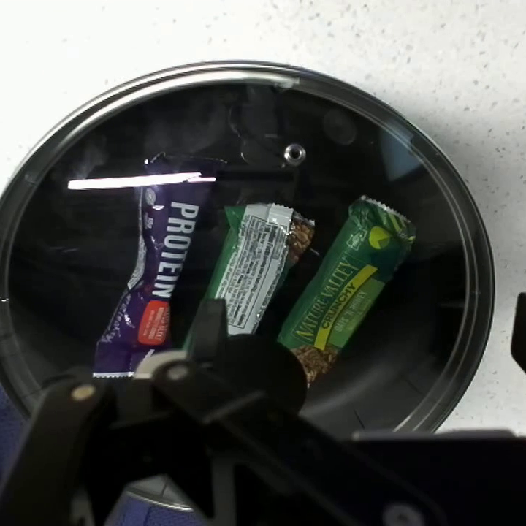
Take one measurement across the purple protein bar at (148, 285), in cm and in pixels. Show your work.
Actual span ≈ 14.0 cm
Opposite edges: (125, 372), (182, 159)
Apparent span = sqrt((182 - 125)^2 + (372 - 159)^2) = 220 px
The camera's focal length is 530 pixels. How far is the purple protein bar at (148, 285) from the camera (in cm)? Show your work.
Depth = focal length * actual span / apparent span = 530 * 14.0 / 220 = 33.7 cm
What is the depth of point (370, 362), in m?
0.375
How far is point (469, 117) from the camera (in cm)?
31.9
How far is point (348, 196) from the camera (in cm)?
32.9
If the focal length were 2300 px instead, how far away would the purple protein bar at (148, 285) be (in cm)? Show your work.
Depth = focal length * actual span / apparent span = 2300 * 14.0 / 220 = 146.4 cm
